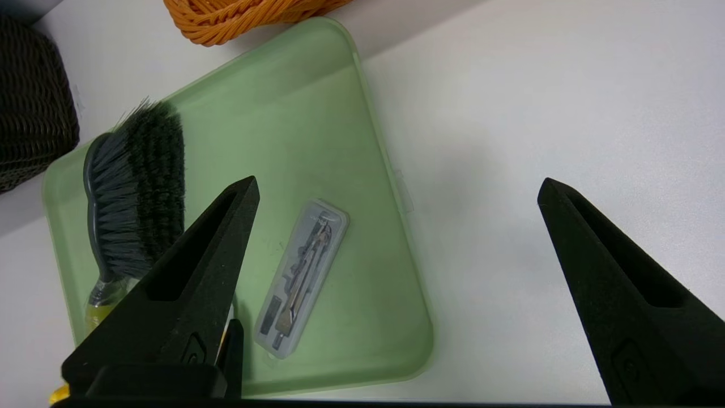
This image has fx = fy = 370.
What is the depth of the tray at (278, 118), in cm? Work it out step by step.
True size ≈ 27.3 cm
Opposite edges: (246, 53), (344, 386)
Size in pixels = √((344 - 246)² + (386 - 53)²) = 347 px
Distance from the camera = focal length · true size / size in pixels = 370 · 27.3 / 347 = 29.1 cm
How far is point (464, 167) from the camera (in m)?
0.245
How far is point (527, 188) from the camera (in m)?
0.231
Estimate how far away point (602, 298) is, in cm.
8.3
